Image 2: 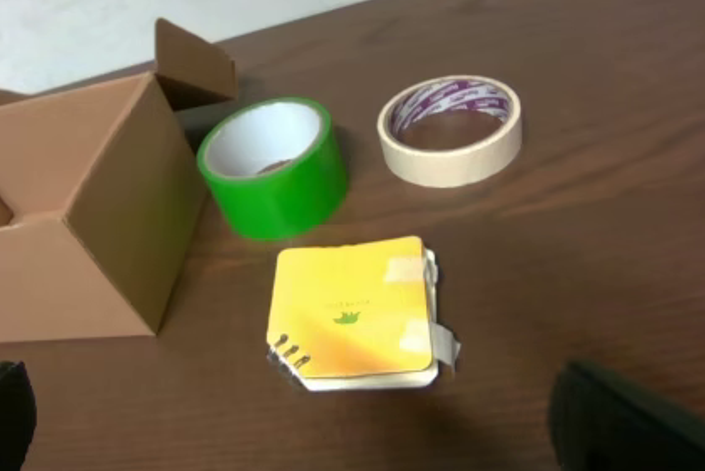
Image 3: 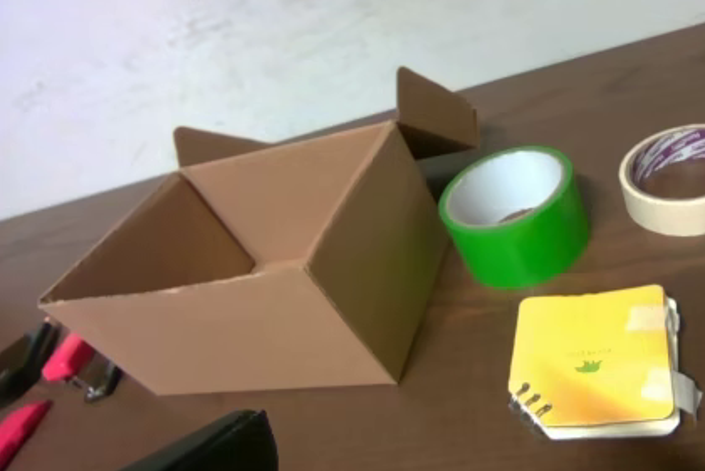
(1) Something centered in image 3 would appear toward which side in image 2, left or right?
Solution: left
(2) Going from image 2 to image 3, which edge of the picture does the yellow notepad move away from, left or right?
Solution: left
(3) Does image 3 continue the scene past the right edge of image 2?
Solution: no
